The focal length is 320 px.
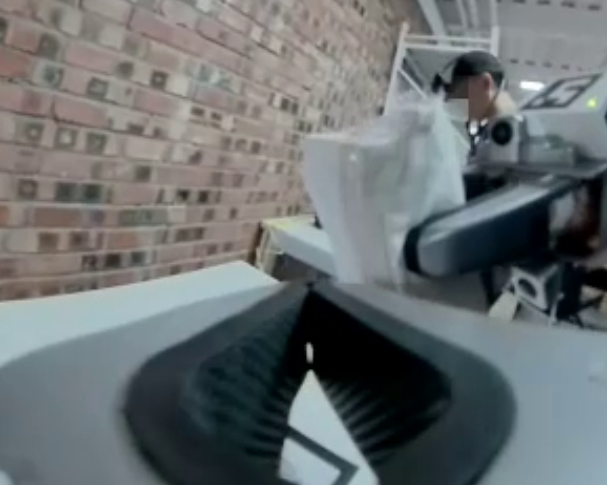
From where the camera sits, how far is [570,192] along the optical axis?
11.6 cm

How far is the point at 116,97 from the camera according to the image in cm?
62.1

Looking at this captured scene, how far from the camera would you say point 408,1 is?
5.543ft

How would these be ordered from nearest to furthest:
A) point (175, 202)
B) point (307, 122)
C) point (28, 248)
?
point (28, 248), point (175, 202), point (307, 122)

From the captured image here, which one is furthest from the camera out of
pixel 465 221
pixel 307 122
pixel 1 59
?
pixel 307 122

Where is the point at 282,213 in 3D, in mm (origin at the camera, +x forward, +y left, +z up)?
(1376, 90, 123)

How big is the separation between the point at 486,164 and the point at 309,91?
1172 mm

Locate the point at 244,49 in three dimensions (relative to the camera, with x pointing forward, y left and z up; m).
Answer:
(0.851, 0.188, 0.595)

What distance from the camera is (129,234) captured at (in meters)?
0.816

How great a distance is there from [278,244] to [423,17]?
2157 mm

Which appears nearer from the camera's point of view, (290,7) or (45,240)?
(45,240)

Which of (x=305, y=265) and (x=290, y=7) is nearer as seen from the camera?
(x=290, y=7)

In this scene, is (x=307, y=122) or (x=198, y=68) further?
(x=307, y=122)

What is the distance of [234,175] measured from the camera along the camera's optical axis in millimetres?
1049

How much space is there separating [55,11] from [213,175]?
25.20 inches

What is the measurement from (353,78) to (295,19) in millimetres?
565

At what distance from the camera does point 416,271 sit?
12.2cm

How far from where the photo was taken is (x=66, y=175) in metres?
0.611

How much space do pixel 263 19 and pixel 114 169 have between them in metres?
0.672

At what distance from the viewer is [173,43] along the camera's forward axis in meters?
0.662

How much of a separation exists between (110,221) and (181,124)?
324mm

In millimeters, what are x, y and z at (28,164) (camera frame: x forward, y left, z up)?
(532, 581, 119)

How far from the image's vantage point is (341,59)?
4.246ft
